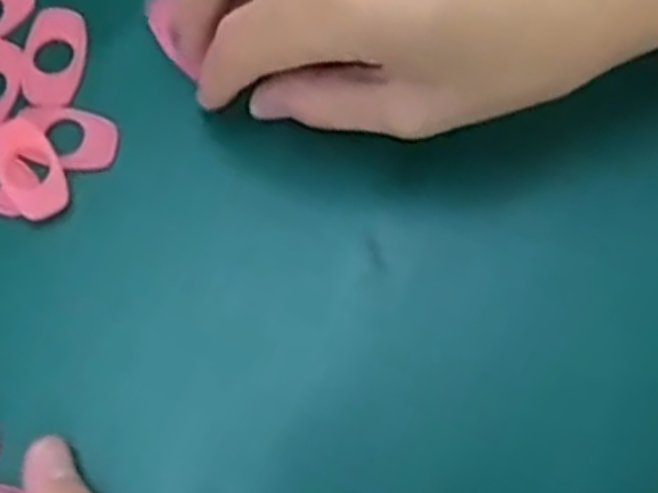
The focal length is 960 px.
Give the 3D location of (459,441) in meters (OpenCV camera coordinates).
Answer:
(0.042, 0.064, 0.316)

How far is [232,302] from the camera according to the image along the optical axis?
0.297 metres

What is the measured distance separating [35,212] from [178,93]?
0.193 ft

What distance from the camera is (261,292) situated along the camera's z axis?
29.9cm

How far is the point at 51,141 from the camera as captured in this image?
0.296m

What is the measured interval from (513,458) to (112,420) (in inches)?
5.27

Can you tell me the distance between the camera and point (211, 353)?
293 millimetres

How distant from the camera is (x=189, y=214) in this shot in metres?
0.299

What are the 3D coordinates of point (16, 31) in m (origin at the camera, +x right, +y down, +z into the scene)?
(-0.100, -0.069, 0.307)

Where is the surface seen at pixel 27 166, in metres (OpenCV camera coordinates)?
(-0.093, -0.024, 0.292)

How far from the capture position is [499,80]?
0.830 feet

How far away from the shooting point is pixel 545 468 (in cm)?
32.5

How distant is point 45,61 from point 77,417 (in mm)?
114

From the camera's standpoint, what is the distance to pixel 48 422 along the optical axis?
275mm

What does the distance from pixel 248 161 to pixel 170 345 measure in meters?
0.062

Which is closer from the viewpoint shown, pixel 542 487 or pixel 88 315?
pixel 88 315

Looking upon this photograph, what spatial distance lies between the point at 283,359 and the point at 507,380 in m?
0.076

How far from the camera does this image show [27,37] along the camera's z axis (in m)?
0.306

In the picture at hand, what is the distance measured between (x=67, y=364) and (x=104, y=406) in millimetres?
17
